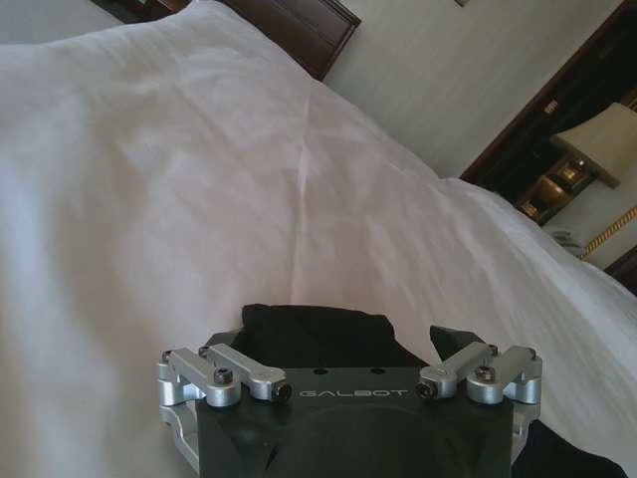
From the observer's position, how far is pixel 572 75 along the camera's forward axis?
2.982 m

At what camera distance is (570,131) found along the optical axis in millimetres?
2119

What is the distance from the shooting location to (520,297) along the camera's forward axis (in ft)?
2.212

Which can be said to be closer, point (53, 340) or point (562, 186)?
point (53, 340)

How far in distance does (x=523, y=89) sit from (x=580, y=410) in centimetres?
333.6

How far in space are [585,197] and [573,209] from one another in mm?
92

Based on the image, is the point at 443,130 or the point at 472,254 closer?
the point at 472,254

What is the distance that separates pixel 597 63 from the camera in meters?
2.926

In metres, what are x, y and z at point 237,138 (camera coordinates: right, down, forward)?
(-0.097, -0.123, 0.454)

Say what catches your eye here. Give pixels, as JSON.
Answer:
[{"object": "black cloth", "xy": [313, 334]}]

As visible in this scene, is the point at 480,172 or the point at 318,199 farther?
the point at 480,172

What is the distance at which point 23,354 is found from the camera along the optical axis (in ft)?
0.509

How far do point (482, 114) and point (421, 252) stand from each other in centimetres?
317.8

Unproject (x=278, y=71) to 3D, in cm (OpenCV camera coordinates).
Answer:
(-9.5, -38.3, 86.4)

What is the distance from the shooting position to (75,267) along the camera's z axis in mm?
202

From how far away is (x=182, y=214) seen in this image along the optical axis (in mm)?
285

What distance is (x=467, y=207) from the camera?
1.097 metres

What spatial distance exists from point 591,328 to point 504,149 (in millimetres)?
2764
